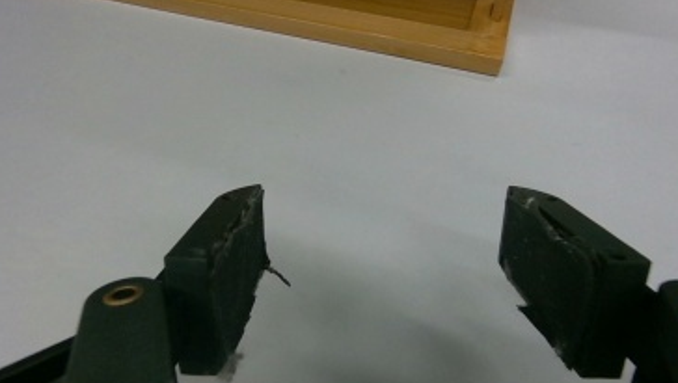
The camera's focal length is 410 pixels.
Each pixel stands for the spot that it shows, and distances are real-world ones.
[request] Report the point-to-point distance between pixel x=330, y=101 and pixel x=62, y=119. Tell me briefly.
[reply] Close to 4.7 inches.
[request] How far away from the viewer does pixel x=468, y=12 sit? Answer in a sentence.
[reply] Its depth is about 8.8 inches.
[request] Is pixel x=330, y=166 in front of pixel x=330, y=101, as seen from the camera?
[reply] Yes.
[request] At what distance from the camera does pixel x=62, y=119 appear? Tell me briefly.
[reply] 7.1 inches.
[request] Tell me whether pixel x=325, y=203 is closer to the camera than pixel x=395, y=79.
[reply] Yes.
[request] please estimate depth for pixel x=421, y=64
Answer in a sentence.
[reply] Pixel x=421, y=64 sits about 8.0 inches away.
